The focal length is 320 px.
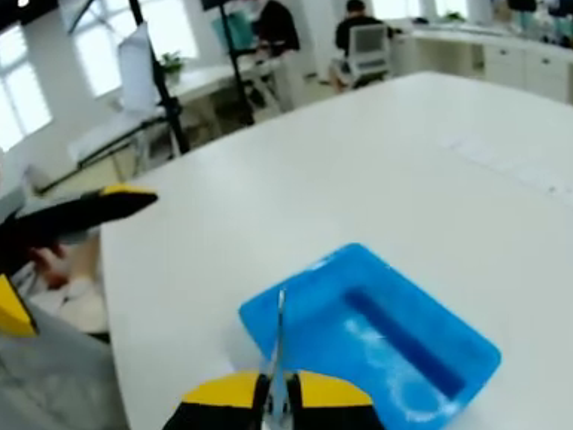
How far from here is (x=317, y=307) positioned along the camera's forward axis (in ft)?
0.93

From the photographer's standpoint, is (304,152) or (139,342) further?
(304,152)

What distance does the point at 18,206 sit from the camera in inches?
7.72

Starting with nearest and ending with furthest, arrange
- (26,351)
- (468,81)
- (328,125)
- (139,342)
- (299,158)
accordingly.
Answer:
(26,351) → (139,342) → (299,158) → (328,125) → (468,81)

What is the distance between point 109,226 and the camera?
52.8 cm

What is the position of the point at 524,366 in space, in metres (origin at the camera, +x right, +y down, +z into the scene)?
(0.200, 0.124, 0.184)

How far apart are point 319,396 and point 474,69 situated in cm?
401.8

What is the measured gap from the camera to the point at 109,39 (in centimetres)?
308.6

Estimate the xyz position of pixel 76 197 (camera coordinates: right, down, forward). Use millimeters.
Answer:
(-173, -15, 219)

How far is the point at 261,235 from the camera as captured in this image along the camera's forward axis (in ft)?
1.34

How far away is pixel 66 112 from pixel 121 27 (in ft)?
4.27

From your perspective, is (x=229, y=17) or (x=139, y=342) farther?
(x=229, y=17)

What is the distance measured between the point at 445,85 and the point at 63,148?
427.9 centimetres

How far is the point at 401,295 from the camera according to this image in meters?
0.23

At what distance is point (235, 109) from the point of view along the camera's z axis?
8.817 ft

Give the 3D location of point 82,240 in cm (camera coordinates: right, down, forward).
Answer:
(-17.9, 2.2, 23.6)

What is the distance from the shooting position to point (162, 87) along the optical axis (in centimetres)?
82.1

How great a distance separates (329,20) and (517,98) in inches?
127.16

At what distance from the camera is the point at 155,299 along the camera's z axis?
1.125 ft

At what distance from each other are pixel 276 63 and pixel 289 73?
0.22 m

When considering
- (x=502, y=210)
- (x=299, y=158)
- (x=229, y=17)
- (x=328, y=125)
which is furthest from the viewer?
(x=229, y=17)

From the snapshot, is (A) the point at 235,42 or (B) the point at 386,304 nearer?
(B) the point at 386,304

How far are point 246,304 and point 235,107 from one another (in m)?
2.68
